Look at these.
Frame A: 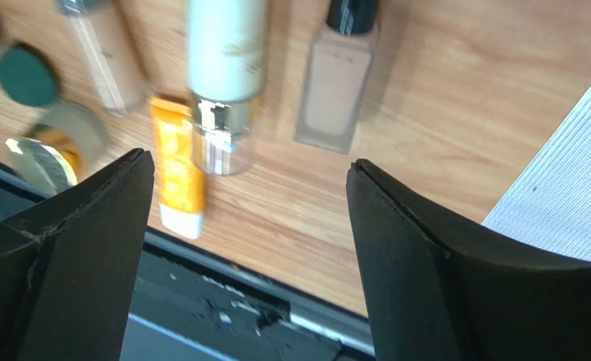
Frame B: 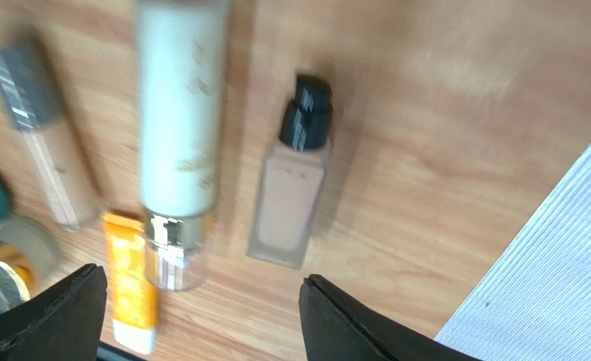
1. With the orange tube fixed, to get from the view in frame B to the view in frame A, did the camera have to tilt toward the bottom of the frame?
yes
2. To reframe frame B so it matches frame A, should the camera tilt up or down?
down
